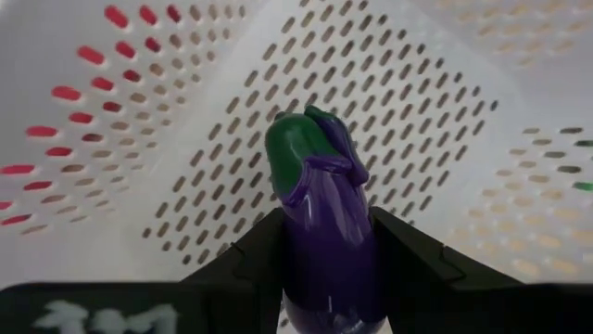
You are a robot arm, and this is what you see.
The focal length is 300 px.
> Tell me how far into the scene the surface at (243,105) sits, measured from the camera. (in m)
approximately 0.123 m
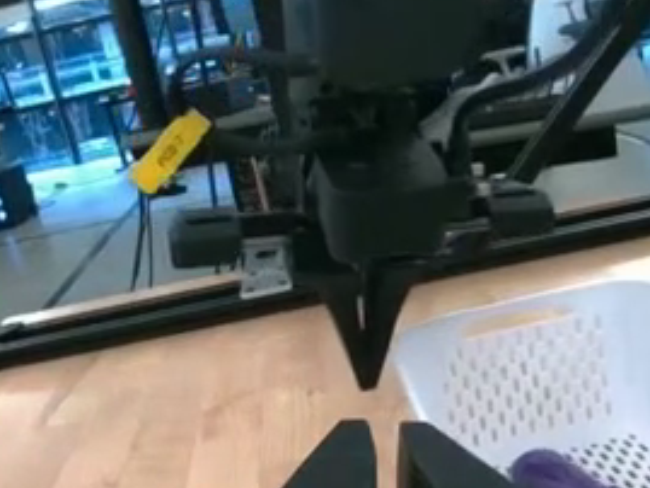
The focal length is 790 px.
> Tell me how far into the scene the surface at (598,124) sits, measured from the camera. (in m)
approximately 0.977 m
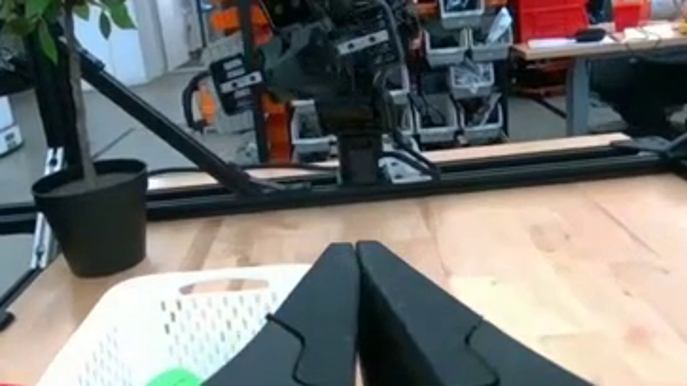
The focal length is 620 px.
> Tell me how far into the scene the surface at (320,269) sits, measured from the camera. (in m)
approximately 0.093 m
